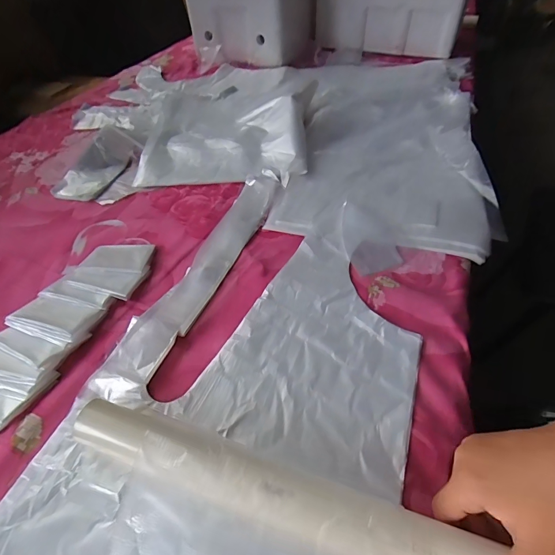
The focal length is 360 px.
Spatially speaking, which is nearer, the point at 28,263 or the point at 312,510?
the point at 312,510

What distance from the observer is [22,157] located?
2.241 feet

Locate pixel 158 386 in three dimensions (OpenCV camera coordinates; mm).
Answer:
(-120, 110, 367)

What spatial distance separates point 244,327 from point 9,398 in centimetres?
23.5

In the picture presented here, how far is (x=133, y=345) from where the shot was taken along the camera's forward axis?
1.228 ft

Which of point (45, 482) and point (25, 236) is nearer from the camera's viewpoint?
point (45, 482)

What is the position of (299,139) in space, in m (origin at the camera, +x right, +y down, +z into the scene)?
(0.037, -0.236, 0.620)

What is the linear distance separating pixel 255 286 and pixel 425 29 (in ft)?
3.206

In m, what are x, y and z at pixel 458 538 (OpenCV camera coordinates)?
(0.124, 0.179, 0.250)

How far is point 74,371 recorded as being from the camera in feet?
1.242

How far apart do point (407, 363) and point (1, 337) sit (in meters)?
0.428

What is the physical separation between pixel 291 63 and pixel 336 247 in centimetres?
66.8

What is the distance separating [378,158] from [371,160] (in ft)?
0.041

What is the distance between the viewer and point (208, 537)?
0.809 feet

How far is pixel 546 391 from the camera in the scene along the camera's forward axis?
78.8 centimetres

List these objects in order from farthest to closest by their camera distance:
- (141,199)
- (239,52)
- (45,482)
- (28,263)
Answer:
(239,52), (141,199), (28,263), (45,482)

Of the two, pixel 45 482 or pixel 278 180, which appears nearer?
pixel 45 482

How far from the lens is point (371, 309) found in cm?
42.0

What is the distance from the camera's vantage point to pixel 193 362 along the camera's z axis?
38.7 centimetres

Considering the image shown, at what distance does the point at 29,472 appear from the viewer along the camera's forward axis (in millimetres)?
309

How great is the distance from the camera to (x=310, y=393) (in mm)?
355

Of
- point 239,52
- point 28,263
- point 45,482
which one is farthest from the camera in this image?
point 239,52

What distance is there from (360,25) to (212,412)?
1.102 meters
